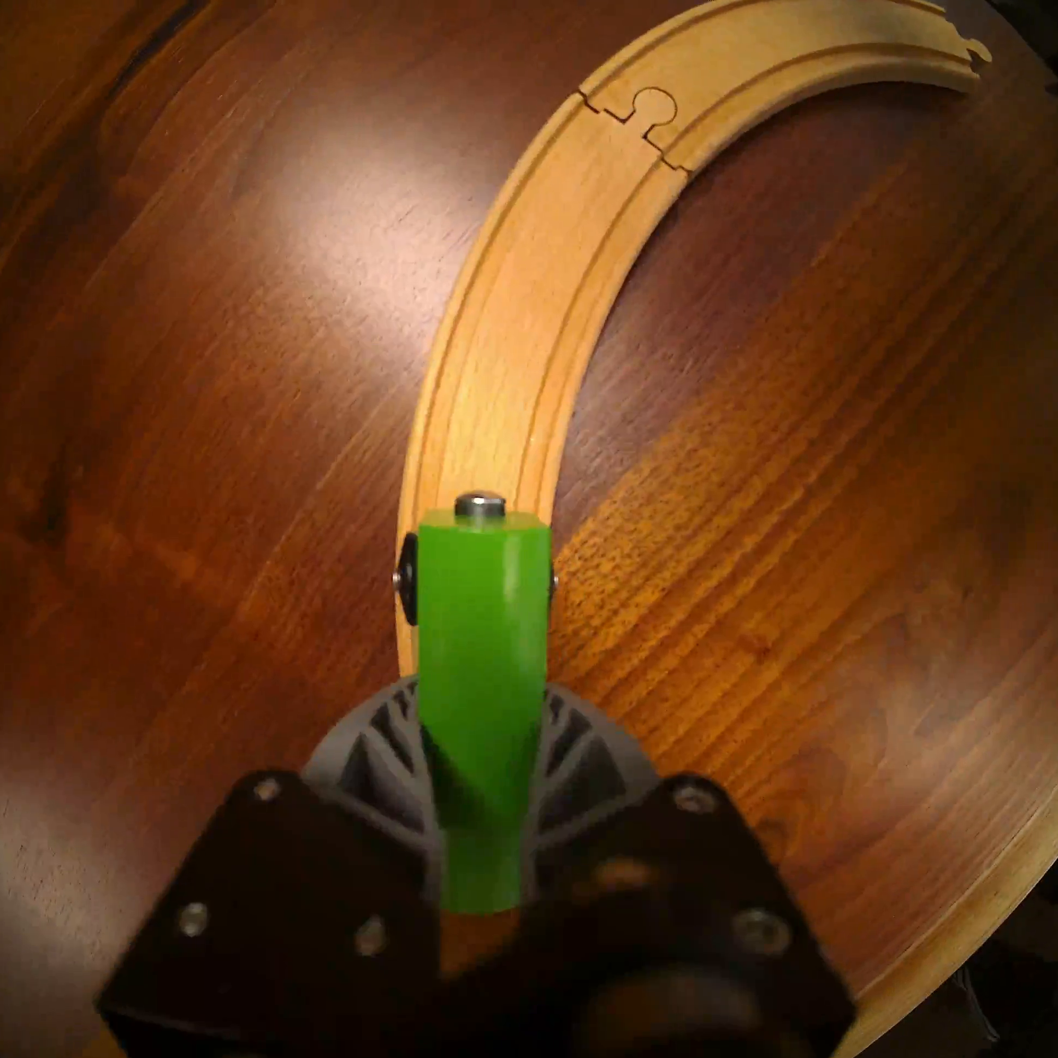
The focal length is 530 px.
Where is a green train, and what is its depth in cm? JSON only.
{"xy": [483, 644], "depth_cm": 10.3}
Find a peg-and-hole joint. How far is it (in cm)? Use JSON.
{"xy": [640, 121], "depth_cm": 12.9}
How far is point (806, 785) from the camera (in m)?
0.156
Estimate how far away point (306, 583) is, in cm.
15.4
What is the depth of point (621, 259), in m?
0.133
